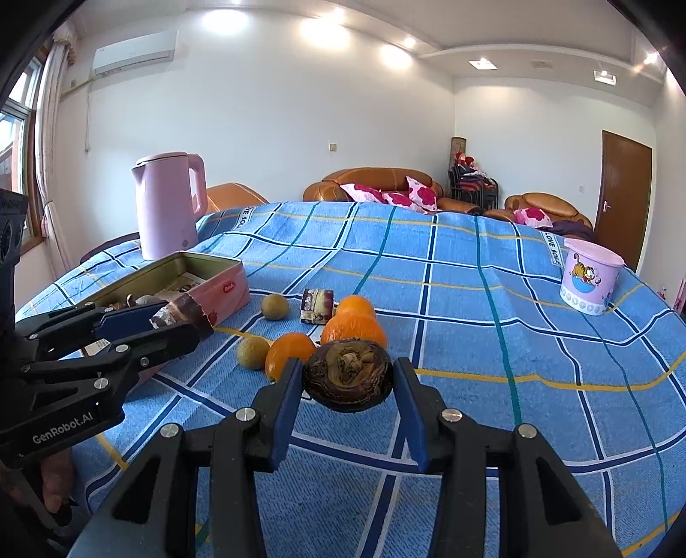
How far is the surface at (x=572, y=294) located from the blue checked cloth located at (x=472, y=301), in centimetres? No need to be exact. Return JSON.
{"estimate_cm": 17}
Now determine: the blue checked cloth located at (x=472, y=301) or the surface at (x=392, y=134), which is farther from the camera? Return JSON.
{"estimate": "surface at (x=392, y=134)"}
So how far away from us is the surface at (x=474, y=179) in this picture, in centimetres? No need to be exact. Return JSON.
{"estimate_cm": 326}
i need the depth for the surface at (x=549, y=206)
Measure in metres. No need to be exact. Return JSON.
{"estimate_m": 2.60}
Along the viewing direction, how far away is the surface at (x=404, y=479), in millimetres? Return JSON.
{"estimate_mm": 115}
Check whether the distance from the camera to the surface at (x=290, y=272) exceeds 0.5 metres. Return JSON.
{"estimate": false}
